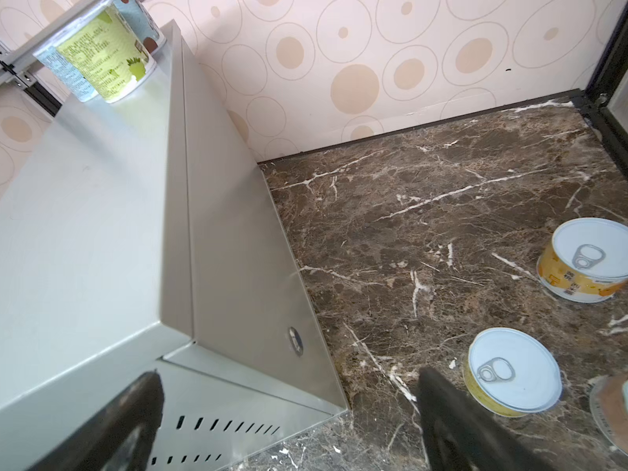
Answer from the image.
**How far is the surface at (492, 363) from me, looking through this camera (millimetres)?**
Roughly 301 mm from the viewpoint.

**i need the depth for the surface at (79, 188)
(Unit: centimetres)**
Estimated at 18 cm.

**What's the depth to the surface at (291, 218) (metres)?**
Roughly 0.58 m from the viewpoint.

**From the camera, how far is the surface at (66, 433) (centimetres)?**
Approximately 12 cm.

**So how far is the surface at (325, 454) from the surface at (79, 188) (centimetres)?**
Around 39 cm.

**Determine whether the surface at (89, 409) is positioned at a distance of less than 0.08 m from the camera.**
No.

